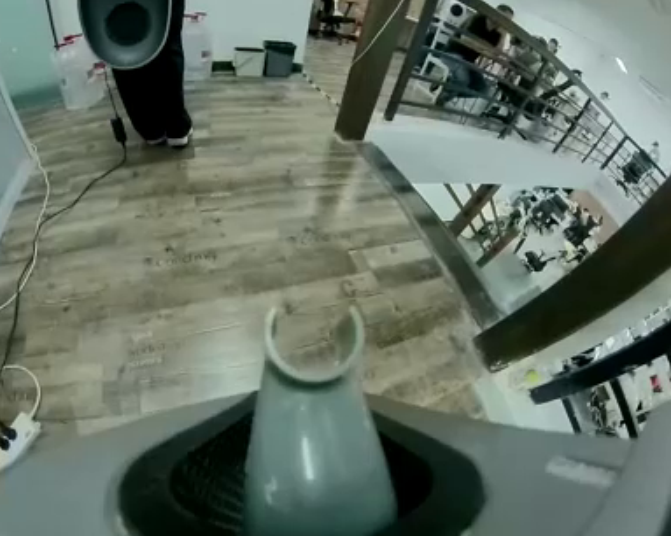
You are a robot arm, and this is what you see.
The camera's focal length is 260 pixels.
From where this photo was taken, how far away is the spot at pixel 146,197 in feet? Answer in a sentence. Seen from the camera, the spot at pixel 146,197 lies at a depth of 3.2ft.
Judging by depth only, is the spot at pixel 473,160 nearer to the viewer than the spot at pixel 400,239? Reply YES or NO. NO
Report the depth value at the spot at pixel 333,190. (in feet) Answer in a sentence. The distance between the lens and the spot at pixel 333,190 is 4.3ft.
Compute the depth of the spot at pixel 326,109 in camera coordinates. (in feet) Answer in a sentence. Measured from the camera, the spot at pixel 326,109 is 6.3ft away.
